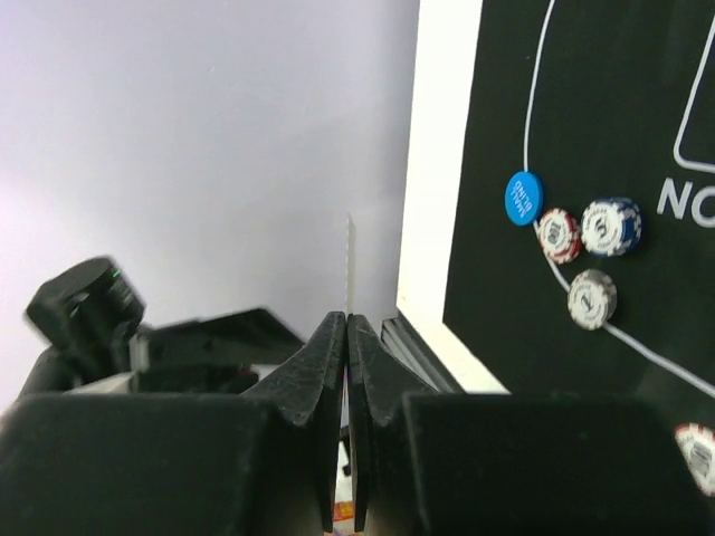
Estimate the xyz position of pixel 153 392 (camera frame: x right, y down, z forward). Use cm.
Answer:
(-13.6, 8.5, 29.6)

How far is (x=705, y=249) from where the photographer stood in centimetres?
25.9

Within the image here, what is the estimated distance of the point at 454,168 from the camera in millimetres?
543

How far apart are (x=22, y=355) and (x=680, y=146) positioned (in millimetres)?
846

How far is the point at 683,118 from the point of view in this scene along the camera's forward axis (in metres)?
0.267

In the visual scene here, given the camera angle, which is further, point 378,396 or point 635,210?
point 635,210

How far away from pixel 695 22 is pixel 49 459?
1.163ft

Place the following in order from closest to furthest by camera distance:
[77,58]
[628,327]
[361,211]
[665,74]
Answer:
[665,74] → [628,327] → [77,58] → [361,211]

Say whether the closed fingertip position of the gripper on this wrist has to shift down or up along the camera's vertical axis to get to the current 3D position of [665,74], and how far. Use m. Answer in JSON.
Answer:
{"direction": "up", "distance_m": 0.141}

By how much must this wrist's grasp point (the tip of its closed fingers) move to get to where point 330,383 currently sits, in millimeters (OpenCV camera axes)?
(-2, 5, -61)

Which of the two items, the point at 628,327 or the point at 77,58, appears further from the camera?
the point at 77,58

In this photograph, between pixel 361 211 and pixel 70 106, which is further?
pixel 361 211

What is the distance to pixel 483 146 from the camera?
1.577 ft

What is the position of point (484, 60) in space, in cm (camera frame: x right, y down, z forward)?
(13.8, -21.9, 46.6)

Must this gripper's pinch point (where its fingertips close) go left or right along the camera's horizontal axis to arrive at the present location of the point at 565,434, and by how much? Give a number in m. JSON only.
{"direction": "right", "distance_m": 0.019}

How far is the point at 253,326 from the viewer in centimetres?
32.8

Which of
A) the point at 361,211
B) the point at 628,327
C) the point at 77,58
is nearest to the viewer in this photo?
the point at 628,327

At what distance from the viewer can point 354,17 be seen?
0.635m

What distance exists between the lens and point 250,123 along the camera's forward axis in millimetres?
647

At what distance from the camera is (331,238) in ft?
2.444

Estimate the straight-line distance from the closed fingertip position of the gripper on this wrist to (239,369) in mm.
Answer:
235

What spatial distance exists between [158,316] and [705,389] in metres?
0.694

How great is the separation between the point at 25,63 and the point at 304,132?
36.4 centimetres

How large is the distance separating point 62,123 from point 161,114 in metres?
0.126

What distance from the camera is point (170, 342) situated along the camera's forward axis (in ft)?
0.930

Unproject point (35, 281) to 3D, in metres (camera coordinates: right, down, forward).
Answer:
(-0.472, 0.023, 0.643)

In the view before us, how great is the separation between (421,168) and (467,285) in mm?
196
